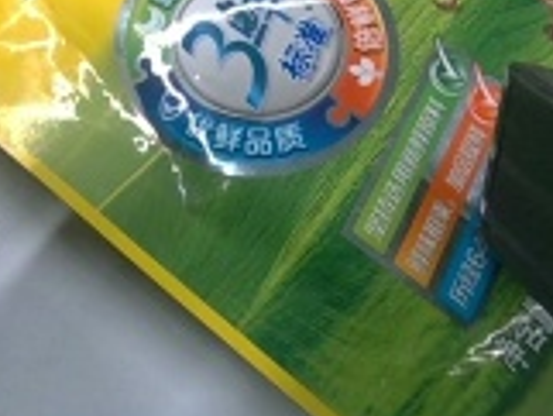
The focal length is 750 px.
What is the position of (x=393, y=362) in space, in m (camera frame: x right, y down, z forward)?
(0.015, 0.020, 0.104)

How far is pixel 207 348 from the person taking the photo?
0.374ft

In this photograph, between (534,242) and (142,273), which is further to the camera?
(142,273)

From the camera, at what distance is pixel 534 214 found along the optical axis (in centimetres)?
9.4

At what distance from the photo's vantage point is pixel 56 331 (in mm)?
110

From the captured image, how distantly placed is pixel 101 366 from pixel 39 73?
45 mm

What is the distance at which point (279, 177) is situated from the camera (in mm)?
108

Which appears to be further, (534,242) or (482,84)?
(482,84)

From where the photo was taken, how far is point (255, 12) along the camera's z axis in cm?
11.5

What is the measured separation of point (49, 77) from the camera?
0.363 feet

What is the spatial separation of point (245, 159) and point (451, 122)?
31 millimetres

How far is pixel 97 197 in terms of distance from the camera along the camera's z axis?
0.351 feet

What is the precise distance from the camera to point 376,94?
0.369 ft

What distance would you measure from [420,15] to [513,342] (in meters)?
0.050

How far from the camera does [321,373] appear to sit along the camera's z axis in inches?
4.13

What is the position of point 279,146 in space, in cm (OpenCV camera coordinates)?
(0.0, -0.9, 10.9)

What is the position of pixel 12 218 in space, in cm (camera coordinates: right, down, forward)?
(-4.2, 0.2, 11.5)

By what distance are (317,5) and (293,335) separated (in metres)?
0.051

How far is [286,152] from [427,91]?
24 millimetres
